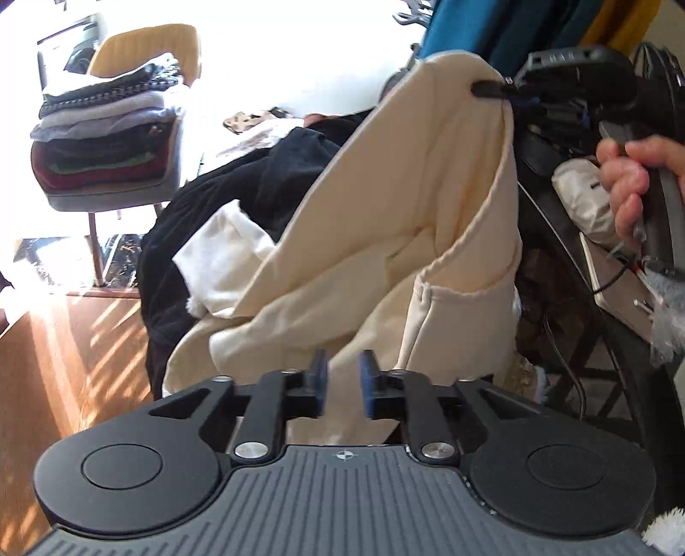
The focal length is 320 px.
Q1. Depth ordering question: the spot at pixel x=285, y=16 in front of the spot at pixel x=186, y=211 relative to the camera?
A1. no

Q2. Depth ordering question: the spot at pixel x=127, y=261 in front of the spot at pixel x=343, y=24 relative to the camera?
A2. yes

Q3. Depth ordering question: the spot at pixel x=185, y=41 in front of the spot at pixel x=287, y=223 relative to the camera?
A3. no

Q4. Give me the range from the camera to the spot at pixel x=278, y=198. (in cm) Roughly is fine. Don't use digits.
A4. thirty-eight centimetres

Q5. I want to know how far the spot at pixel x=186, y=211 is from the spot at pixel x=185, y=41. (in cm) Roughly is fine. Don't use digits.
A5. eighty-one centimetres

